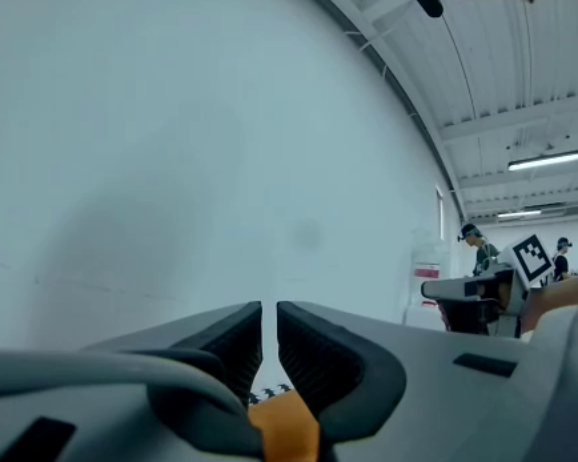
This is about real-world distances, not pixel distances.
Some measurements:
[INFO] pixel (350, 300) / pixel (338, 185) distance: 0.492 metres
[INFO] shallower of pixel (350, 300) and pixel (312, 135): pixel (312, 135)
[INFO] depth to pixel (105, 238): 0.308 metres
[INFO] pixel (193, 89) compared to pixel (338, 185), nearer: pixel (193, 89)
